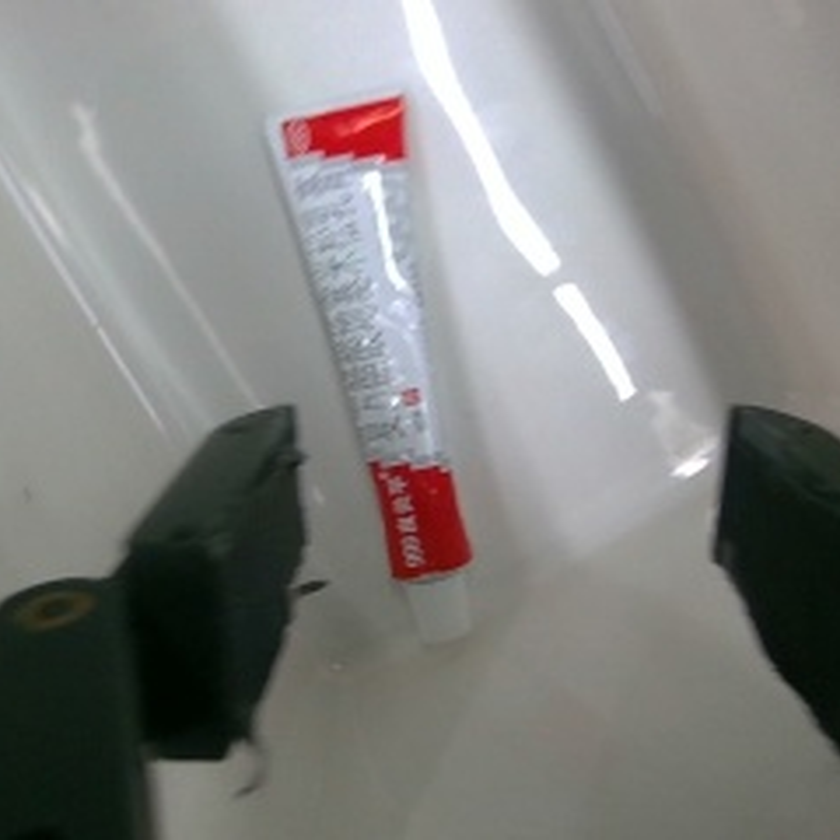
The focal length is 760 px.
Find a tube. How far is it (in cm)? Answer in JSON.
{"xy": [376, 334], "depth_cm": 19.3}
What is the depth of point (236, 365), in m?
0.194
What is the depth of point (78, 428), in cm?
18.1
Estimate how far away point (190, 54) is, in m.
0.184
